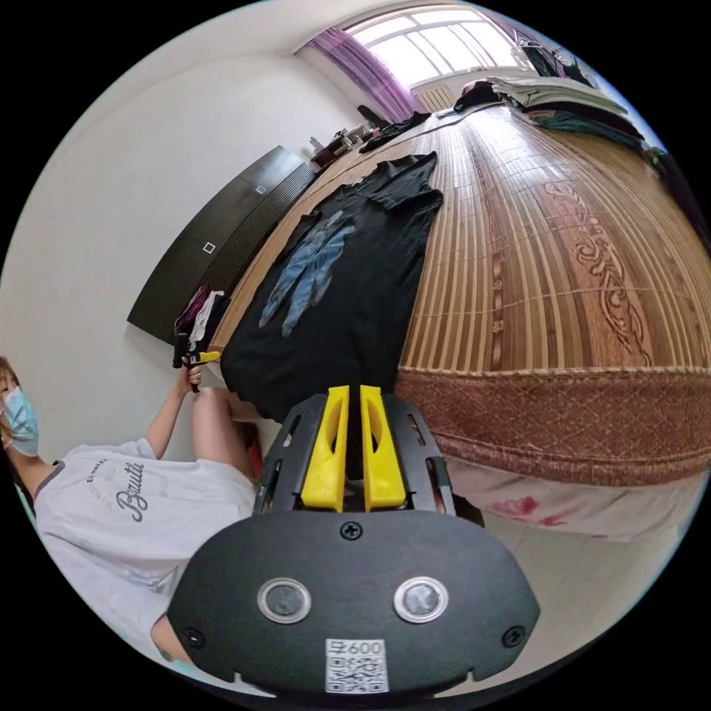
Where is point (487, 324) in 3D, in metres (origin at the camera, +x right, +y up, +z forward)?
(0.154, 0.046, 0.209)

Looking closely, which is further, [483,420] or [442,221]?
[442,221]

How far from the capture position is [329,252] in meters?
0.543

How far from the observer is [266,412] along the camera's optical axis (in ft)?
1.663

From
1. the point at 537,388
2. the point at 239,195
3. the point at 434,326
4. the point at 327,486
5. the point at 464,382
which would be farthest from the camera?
the point at 239,195

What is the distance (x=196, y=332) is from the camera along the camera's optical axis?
1110mm

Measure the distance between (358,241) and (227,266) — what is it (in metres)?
1.801

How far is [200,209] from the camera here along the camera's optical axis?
1421 millimetres

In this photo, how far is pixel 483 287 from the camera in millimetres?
228

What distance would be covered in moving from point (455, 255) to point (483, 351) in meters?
0.179

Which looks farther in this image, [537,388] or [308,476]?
[537,388]

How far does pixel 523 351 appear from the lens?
0.162 meters

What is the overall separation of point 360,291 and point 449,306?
187 mm

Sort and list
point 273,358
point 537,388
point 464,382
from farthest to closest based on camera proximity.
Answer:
point 273,358 > point 464,382 > point 537,388

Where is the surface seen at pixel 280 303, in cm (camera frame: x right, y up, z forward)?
(-23.1, 19.2, 61.0)

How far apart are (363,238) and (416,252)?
0.216 meters

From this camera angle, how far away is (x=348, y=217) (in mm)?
601

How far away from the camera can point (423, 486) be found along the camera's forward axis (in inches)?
2.29

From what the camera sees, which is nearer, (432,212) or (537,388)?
(537,388)

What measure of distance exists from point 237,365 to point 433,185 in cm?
81.7

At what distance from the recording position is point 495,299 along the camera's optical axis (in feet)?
0.687

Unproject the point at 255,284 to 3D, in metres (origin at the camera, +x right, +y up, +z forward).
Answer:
(-0.539, 0.435, 1.010)
